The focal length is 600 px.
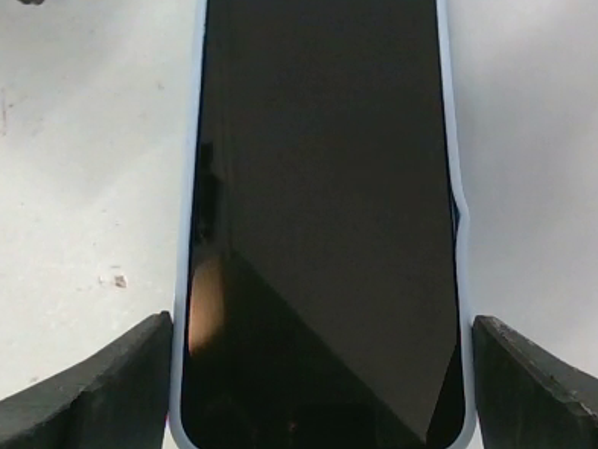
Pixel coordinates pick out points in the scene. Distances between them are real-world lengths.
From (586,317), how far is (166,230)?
5.72 inches

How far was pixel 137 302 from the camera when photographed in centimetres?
20.8

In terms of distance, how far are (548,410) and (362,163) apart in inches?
3.57

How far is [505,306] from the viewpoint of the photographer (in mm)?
196

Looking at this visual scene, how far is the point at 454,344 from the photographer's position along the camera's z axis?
14.7 cm

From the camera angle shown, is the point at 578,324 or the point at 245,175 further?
the point at 578,324

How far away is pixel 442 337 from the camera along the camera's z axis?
147 millimetres

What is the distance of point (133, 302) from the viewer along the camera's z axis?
0.21m

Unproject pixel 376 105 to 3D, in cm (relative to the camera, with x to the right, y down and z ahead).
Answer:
(2.3, -3.4, 17.3)

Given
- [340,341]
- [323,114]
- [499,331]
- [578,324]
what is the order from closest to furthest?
[499,331] < [340,341] < [323,114] < [578,324]

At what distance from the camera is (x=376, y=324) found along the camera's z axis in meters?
0.15

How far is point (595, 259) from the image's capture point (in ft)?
0.63

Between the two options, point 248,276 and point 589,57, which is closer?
point 248,276

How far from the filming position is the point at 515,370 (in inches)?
4.29

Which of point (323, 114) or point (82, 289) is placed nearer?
point (323, 114)

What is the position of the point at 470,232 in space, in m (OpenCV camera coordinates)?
(0.058, 0.003, 0.197)

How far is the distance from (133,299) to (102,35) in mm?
91

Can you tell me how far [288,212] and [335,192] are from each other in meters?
0.01

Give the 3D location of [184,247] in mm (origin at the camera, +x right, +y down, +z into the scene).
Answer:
(-30, 6, 159)

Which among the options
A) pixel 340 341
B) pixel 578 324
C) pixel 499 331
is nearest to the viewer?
pixel 499 331

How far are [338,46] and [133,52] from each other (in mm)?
74

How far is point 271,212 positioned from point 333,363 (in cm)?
4.4

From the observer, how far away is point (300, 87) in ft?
0.58
